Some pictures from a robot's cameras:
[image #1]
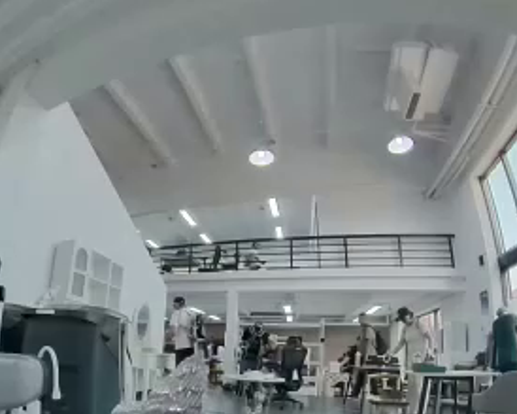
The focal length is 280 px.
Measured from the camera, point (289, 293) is 6.3 meters away.
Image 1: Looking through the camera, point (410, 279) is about 6.0 meters away.
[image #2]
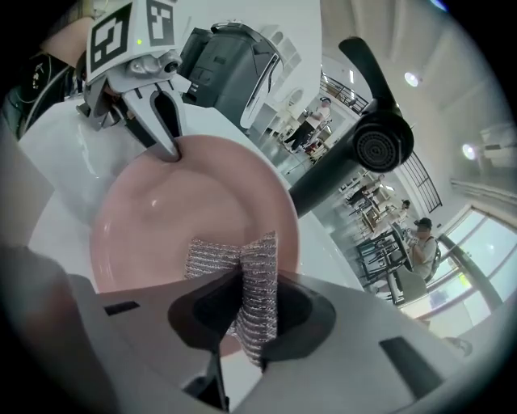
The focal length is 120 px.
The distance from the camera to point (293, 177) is 1.8 meters.
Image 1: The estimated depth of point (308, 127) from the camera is 6.7 meters.
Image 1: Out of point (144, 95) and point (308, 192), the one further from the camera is point (308, 192).
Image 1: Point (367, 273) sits 6.2 meters from the camera.
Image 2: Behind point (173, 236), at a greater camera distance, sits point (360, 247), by 1.6 meters.
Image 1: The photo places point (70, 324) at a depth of 1.2 meters.
